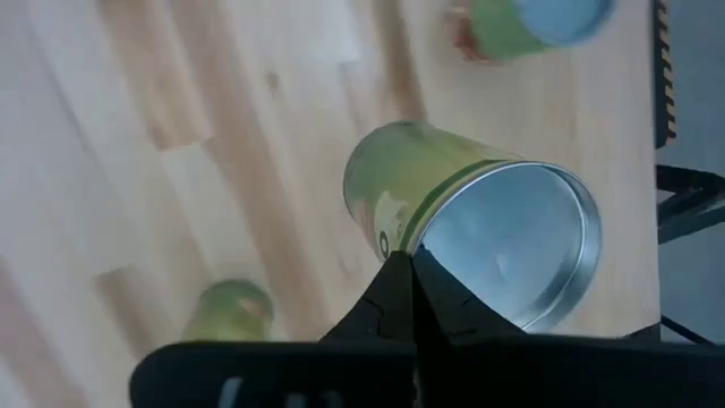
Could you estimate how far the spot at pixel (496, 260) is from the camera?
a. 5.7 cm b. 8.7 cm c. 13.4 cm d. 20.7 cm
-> c
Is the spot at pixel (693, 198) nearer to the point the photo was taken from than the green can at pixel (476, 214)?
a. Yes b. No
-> b
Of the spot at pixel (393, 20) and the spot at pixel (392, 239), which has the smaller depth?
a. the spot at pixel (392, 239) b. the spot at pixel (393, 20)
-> a
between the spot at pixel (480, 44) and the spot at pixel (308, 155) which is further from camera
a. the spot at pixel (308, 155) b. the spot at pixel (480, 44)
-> a
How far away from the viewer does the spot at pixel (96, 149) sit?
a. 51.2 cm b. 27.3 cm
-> b
